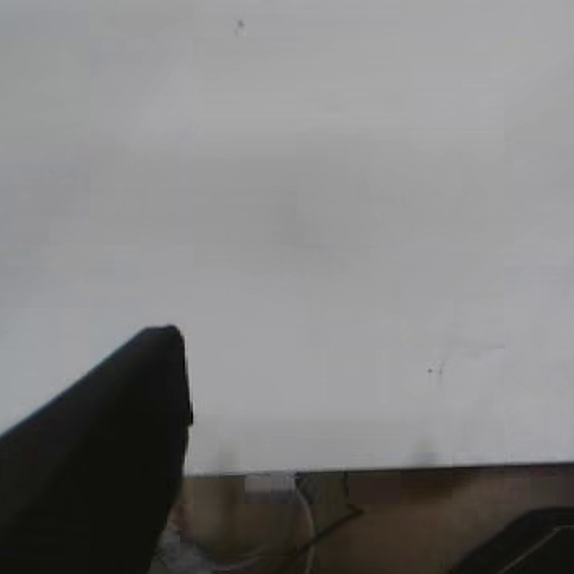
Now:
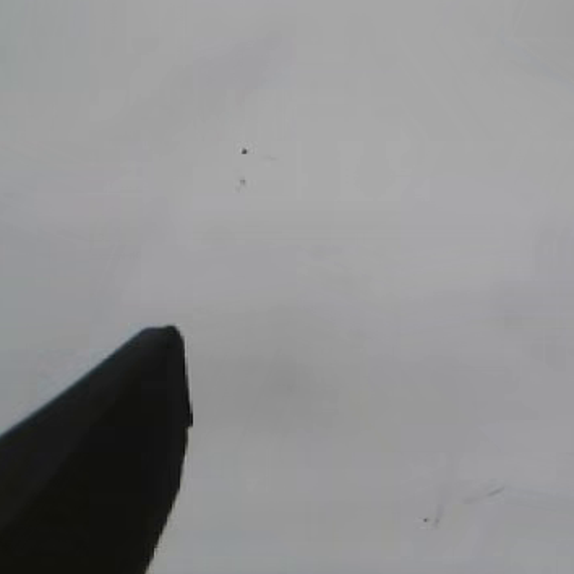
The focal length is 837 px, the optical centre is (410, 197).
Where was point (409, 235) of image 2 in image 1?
[418, 84]
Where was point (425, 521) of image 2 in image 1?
[429, 372]
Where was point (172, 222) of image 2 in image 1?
[171, 65]
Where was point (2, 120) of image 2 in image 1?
out of view
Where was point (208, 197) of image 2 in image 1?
[207, 37]
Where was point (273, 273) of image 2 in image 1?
[277, 122]
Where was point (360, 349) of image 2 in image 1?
[367, 203]
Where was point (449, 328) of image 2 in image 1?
[458, 183]
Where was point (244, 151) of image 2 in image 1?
out of view
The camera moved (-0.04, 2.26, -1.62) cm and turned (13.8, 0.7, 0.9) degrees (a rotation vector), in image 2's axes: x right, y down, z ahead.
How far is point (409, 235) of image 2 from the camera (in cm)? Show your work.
In image 1: (418, 84)
Lens distortion: small
Without the rotation = (418, 84) rotated by (-13.8, -0.7, -0.9) degrees = (408, 287)
Parallax in y = 287 - 235 = 52 px
Pixels from centre = 287 - 197 = 90 px
Depth = (focal length × move down - pixels from centre × move ahead) / parallax = (837 × 2.26 - 90 × (-1.62)) / 52 = (1891.62 - (-145.8)) / 52 = 2037.42 / 52 = 39.2 cm
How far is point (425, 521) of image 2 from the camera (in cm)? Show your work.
In image 1: (429, 372)
Lens distortion: small
Without the rotation = (429, 372) rotated by (-13.8, -0.7, -0.9) degrees = (425, 598)
Parallax in y = 598 - 521 = 77 px
Pixels from centre = 598 - 197 = 401 px
Depth = (focal length × move down - pixels from centre × move ahead) / parallax = (837 × 2.26 - 401 × (-1.62)) / 77 = (1891.62 - (-649.62)) / 77 = 2541.24 / 77 = 33.0 cm
